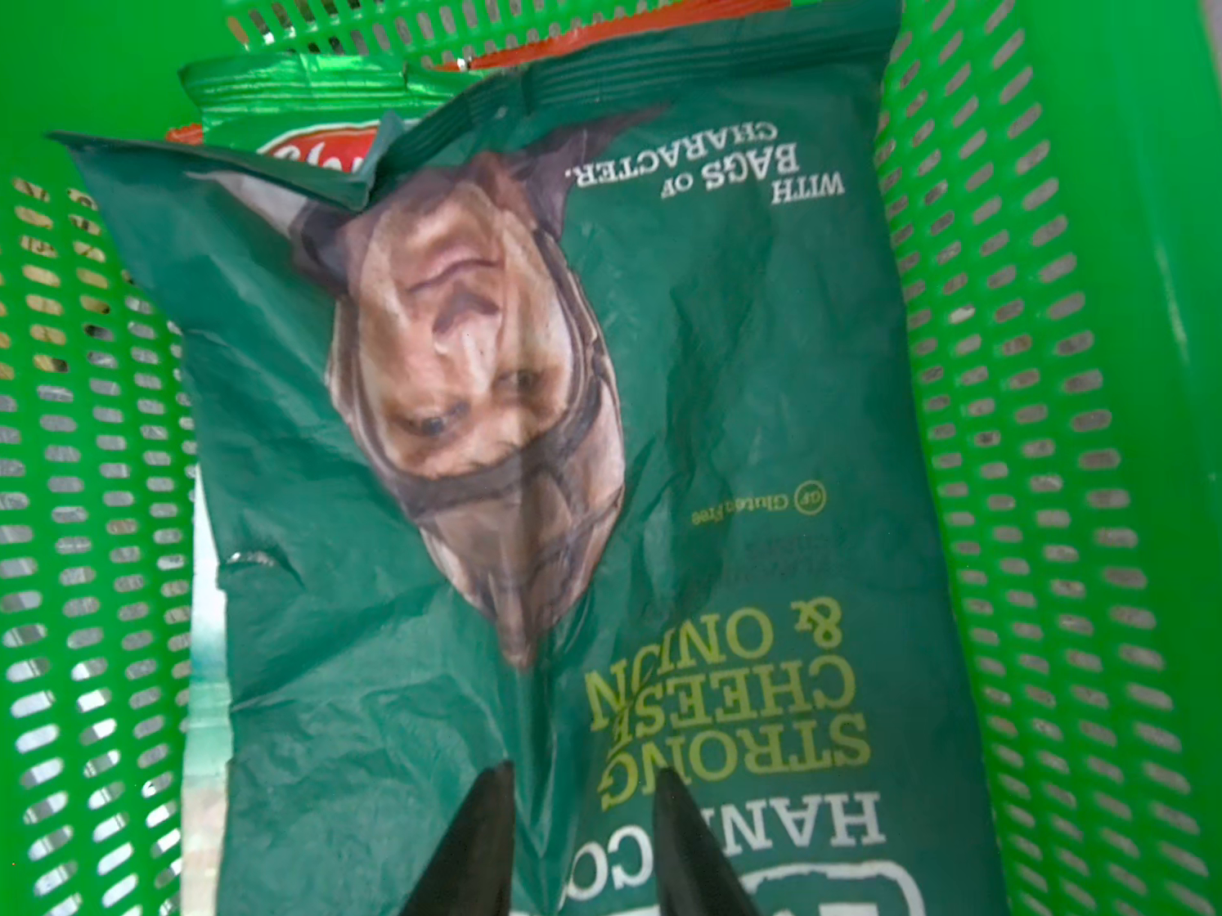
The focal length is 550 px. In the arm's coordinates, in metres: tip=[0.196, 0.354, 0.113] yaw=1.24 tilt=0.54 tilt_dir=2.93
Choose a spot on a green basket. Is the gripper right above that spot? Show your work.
Green basket: pixel (1195, 815)
Where the gripper would land: (598, 719)
Gap right in the picture: about 0.109 m
Gap up in the picture: about -0.005 m
Picture right, in the arm's axes = (cos(yaw), sin(yaw)) = (cos(1.24), sin(1.24)) = (0.325, 0.946)
Picture up, in the arm's axes = (-sin(yaw), cos(yaw)) = (-0.946, 0.325)
Move = gap right * picture right + gap up * picture up = 0.109 * (0.325, 0.946) + (-0.005) * (-0.946, 0.325) = (0.040, 0.101) m
Target = tip + move = (0.196, 0.354) + (0.040, 0.101) = (0.236, 0.455) m
Length of the move = sqrt(0.040^2 + 0.101^2) = 0.109 m
Lined up (within 0.02 m)? 0.109 >= 0.02, so no
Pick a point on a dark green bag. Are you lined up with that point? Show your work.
Dark green bag: pixel (545, 362)
Where the gripper would land: (598, 719)
Gap right in the picture: about -0.012 m
Gap up in the picture: about 0.077 m
Picture right, in the arm's axes = (cos(yaw), sin(yaw)) = (cos(1.24), sin(1.24)) = (0.325, 0.946)
Picture up, in the arm's axes = (-sin(yaw), cos(yaw)) = (-0.946, 0.325)
Move = gap right * picture right + gap up * picture up = -0.012 * (0.325, 0.946) + 0.077 * (-0.946, 0.325) = (-0.077, 0.014) m
Target = tip + move = (0.196, 0.354) + (-0.077, 0.014) = (0.119, 0.368) m
Length of the move = sqrt((-0.077)^2 + 0.014^2) = 0.078 m
Lined up (within 0.02 m)? 0.078 >= 0.02, so no
